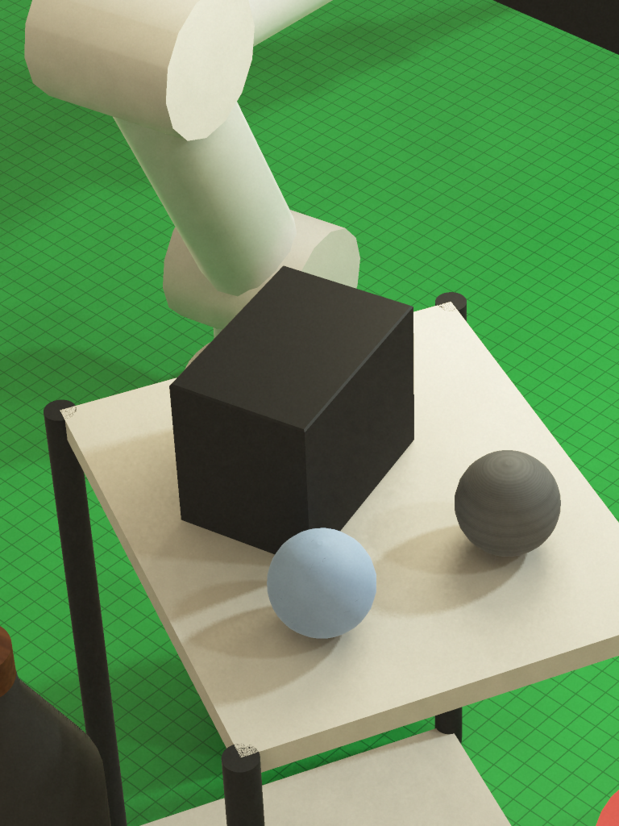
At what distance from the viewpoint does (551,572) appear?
3.228 ft

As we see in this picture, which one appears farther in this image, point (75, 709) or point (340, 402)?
point (75, 709)

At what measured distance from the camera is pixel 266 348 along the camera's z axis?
983mm

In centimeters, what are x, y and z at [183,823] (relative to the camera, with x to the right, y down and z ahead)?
(-6.5, 21.1, 125.8)

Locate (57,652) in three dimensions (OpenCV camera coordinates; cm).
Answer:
(-14.1, 13.4, 137.2)

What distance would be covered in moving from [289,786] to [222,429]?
0.36 metres

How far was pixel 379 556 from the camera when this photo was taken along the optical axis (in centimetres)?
99.5

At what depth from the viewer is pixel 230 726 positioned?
92.5 cm

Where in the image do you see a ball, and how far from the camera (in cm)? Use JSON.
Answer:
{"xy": [507, 503], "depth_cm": 96.3}

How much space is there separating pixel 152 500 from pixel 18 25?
949 mm

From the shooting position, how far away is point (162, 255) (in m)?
1.66

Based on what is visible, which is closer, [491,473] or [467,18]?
[491,473]

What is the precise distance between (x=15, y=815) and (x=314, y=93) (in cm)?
94.9

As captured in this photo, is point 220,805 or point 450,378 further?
point 220,805

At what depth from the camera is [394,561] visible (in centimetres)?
99.2

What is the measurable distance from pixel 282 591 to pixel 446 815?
1.170 feet

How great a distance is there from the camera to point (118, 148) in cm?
176.1

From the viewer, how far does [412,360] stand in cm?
101.9
